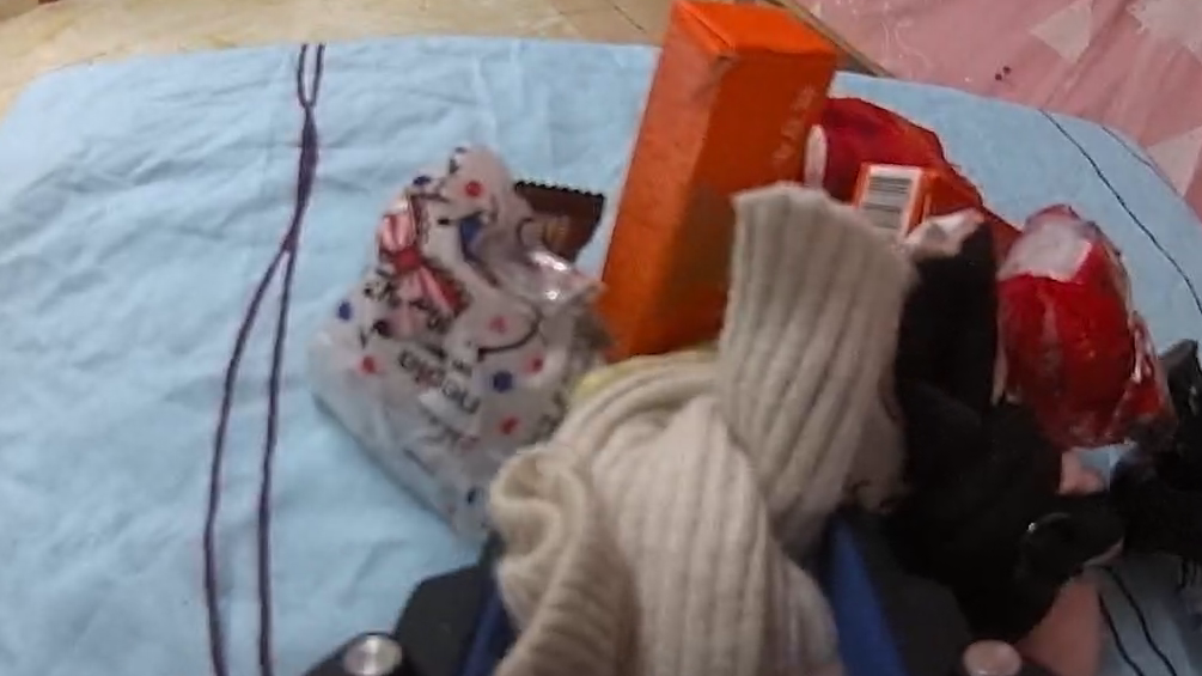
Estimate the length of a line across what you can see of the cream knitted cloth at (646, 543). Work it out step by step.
Physical span ≈ 4.8 cm
Edges: (490, 506), (814, 583)
Apparent span = √((814 - 490)² + (583 - 506)²) = 333 px
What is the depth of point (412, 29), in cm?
167.4
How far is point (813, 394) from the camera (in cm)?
10.6
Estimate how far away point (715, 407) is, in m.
0.115
